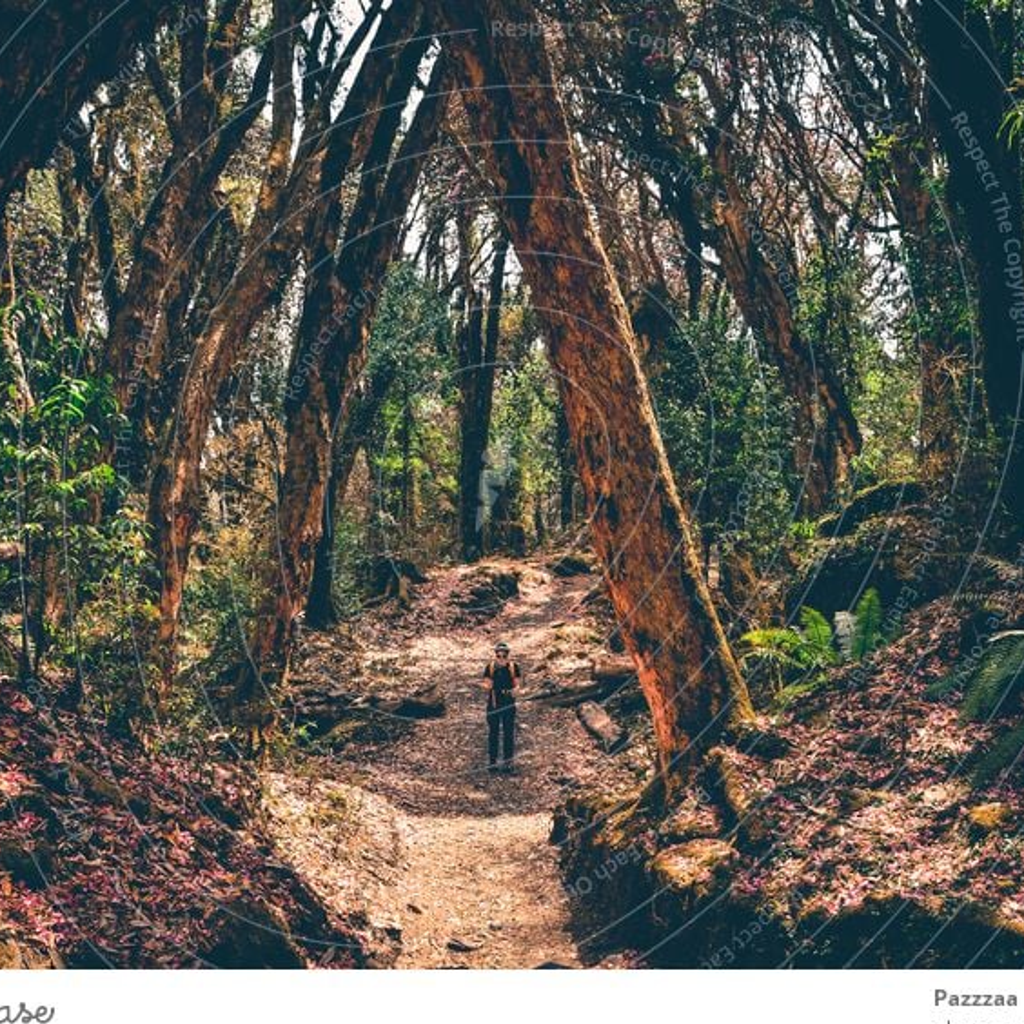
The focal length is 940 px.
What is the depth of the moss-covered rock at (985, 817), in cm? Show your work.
Edges: (964, 817), (1010, 817)
Physical size: about 27.6 cm
Size in the image = 1010 - 964 = 46 px
Distance from the camera = focal length * physical size / size in the image = 940 * 27.6 / 46 = 564.0 cm
